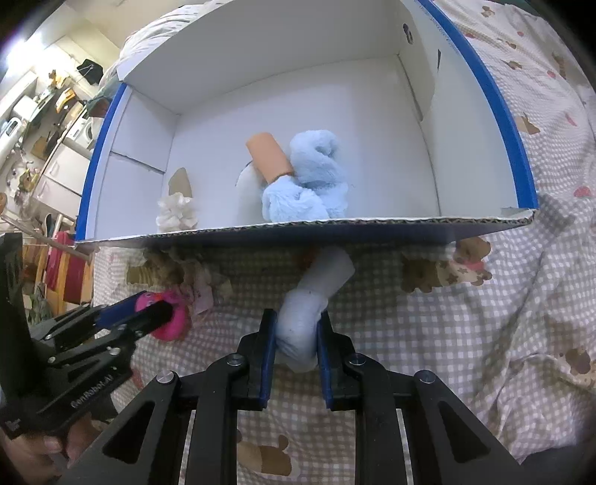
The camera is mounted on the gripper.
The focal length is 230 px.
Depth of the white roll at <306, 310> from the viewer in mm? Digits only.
107
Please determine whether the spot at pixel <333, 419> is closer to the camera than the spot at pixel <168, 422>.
No.
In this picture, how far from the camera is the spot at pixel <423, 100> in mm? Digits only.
138
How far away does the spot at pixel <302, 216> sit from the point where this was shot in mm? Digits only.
133
